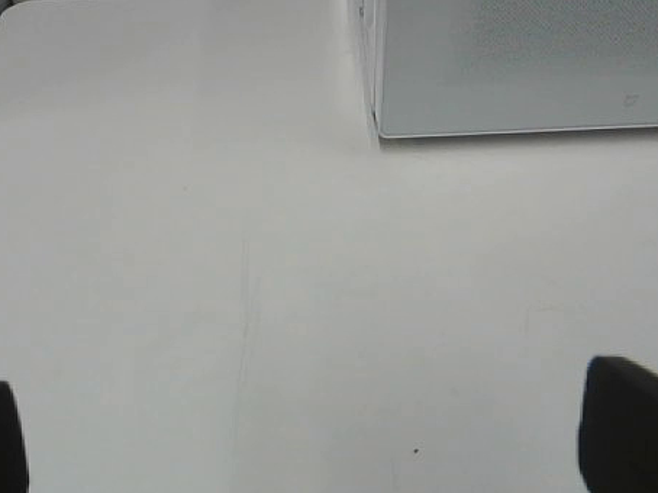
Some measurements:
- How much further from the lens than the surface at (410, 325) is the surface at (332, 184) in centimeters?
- 8.4 cm farther.
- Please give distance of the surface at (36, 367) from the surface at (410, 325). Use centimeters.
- 22.5 cm
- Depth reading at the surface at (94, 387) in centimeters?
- 41.2 cm or so.
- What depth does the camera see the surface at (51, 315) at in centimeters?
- It's 44.9 cm away.
